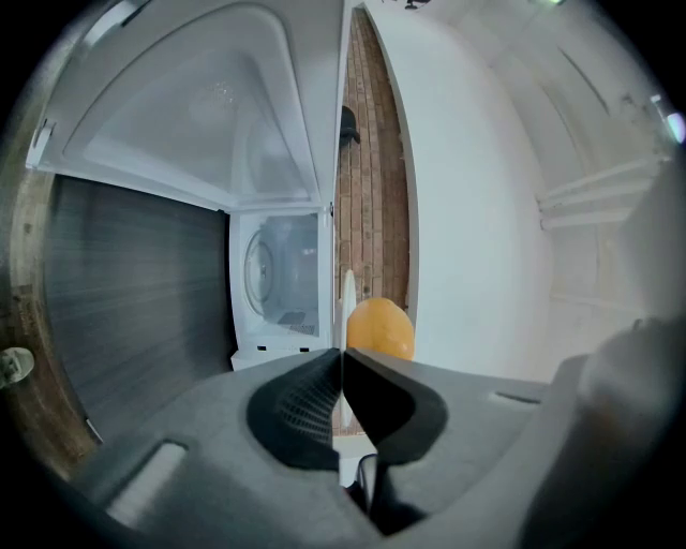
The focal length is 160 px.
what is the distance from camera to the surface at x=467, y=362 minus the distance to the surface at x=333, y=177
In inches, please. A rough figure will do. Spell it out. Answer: Twenty-five inches.
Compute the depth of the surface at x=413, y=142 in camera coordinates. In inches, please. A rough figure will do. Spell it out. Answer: Twenty-eight inches.
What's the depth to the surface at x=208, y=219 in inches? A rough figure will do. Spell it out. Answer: Eleven inches.
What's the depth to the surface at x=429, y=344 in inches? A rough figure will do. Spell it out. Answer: Thirty inches.
